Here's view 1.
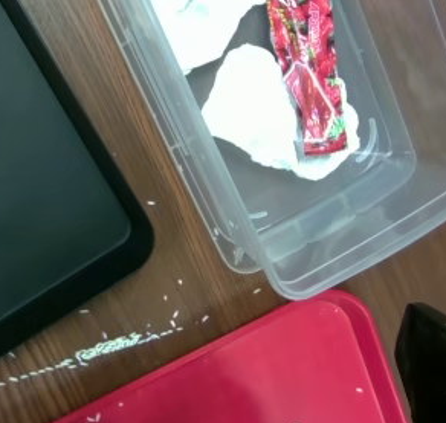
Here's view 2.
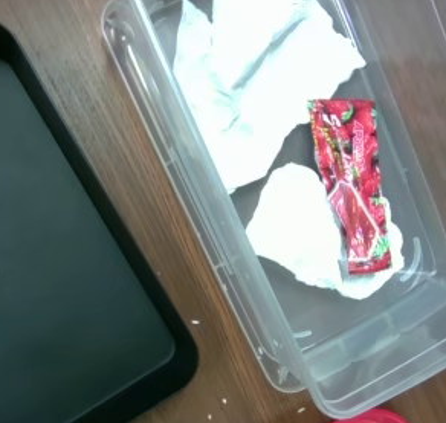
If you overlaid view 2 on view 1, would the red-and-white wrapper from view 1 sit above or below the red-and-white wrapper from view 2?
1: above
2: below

1

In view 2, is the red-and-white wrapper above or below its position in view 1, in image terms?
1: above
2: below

2

